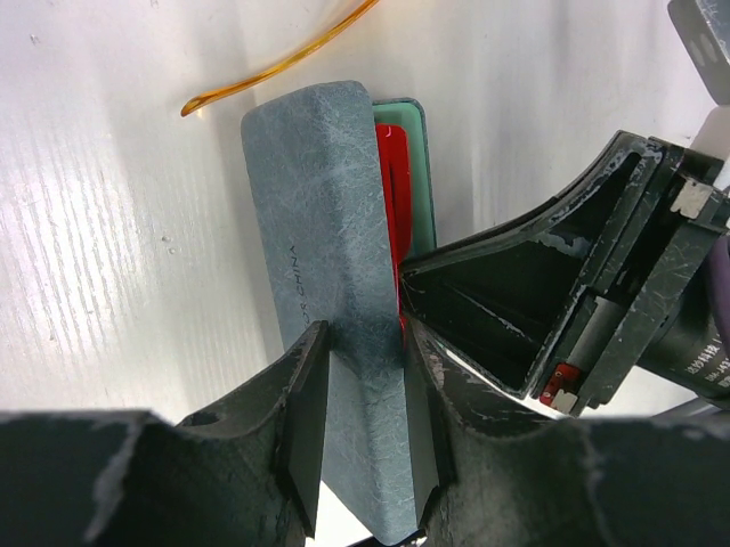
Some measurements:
> The surface at (536, 92): more than 20cm from the lens or not?
yep
> Going by depth from the camera, is the surface at (423, 213) the nearer one relative to the surface at (700, 376)?
nope
> Tell me the distance from the viewpoint to the surface at (315, 418). Answer in centimetres.
About 10.3cm.
> What's the range from the camera to the surface at (441, 150)? Answer in centimetres.
Somewhere near 22.4cm.
> What distance separates the surface at (615, 181) from the camera? Answer in centimetres.
Depth: 14.1cm.
> The surface at (322, 323) — depth? Answer in centimetres.
Around 13.9cm.
